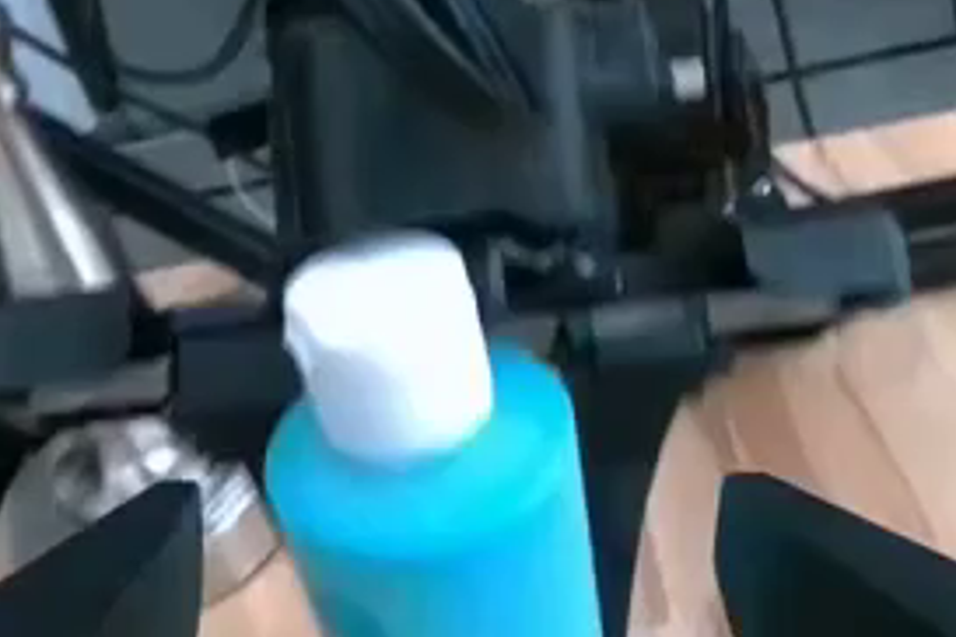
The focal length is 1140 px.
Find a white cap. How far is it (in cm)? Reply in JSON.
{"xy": [376, 302], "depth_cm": 14.5}
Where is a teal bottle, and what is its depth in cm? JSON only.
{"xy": [425, 474], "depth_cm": 15.1}
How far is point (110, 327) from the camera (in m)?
0.21
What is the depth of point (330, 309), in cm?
14.5
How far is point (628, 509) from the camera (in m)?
0.22
